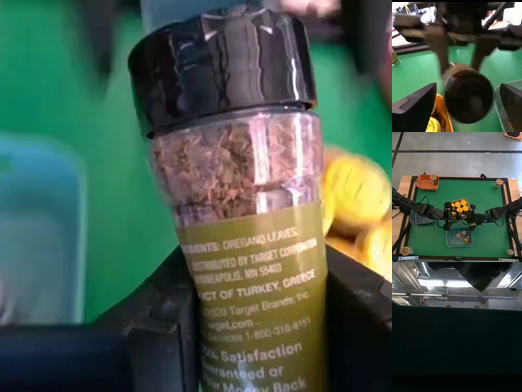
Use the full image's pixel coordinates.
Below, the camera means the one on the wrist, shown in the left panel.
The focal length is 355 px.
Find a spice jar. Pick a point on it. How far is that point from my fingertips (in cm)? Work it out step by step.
Where the fingertips would meet: at (247, 255), depth ~ 10.9 cm
Spice jar: at (242, 196), depth ~ 6.9 cm
Forward = object depth - fingertip depth = 6.9 - 10.9 = -4.0 cm
Right of the fingertips ~ -0.5 cm
Down from the fingertips ~ -1.8 cm
Distance = sqrt(forward**2 + right**2 + down**2) = sqrt((-4.0)**2 + (-0.5)**2 + (-1.8)**2) = 4.4 cm
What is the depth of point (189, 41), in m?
0.067
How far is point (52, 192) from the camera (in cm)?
25.7
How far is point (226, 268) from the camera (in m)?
0.070
